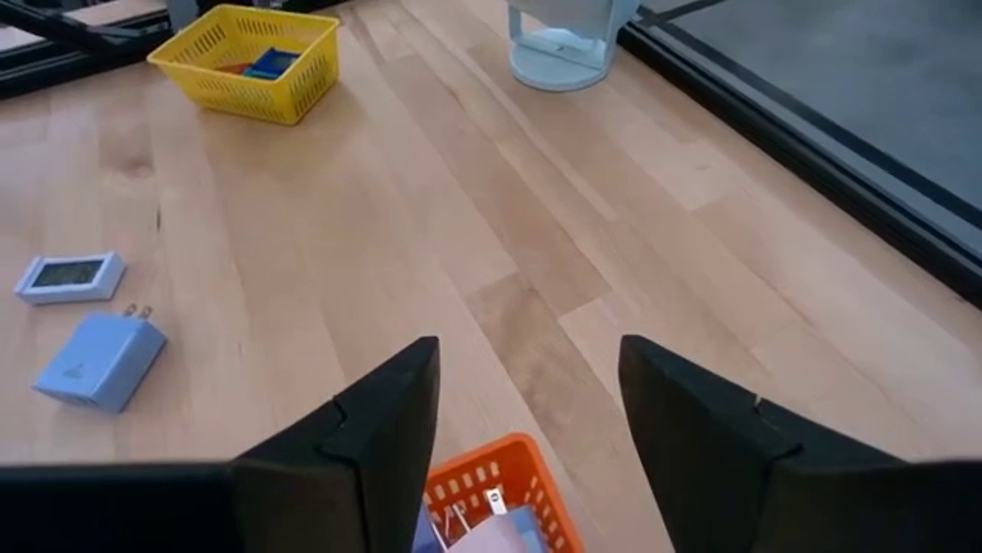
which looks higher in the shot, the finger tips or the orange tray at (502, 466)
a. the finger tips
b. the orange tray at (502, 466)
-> a. the finger tips
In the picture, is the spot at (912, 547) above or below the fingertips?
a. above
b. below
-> b. below
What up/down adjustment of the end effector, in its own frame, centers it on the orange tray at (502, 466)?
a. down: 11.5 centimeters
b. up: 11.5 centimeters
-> a. down: 11.5 centimeters
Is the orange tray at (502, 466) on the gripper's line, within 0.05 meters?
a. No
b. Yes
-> a. No
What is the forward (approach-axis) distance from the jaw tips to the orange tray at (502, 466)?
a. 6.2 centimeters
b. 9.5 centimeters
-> b. 9.5 centimeters
